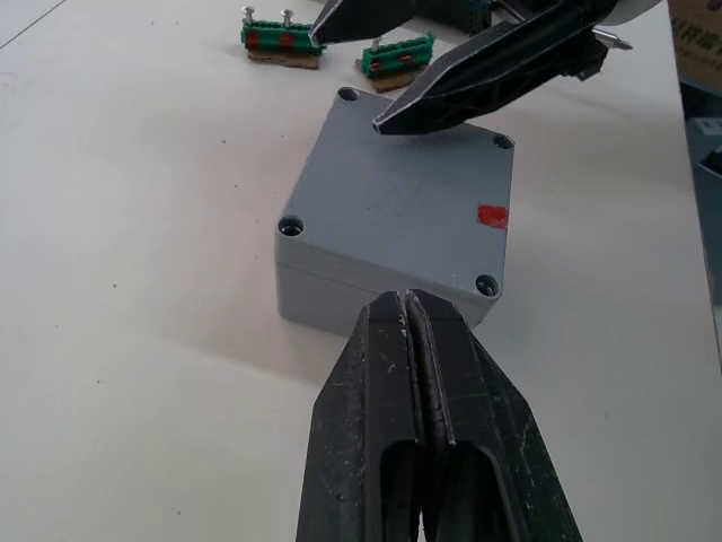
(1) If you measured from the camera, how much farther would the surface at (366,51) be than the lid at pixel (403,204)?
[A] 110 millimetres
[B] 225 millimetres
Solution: A
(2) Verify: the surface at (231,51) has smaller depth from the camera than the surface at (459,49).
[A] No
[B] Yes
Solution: A
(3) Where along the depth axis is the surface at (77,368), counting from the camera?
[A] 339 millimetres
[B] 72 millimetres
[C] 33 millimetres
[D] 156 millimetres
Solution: D
